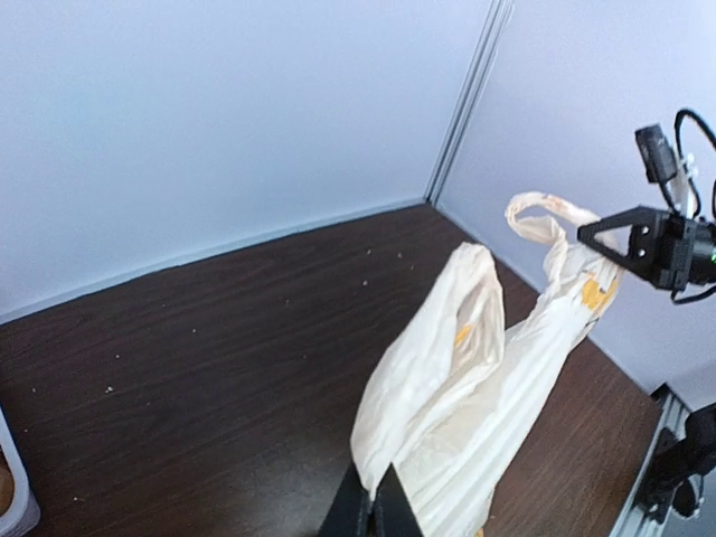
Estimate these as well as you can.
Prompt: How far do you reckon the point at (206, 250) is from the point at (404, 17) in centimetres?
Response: The distance is about 52.5 cm.

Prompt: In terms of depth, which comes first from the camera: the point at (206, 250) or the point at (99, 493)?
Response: Pretty sure it's the point at (99, 493).

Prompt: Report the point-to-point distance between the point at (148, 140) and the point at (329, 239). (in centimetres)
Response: Around 36.3 cm.

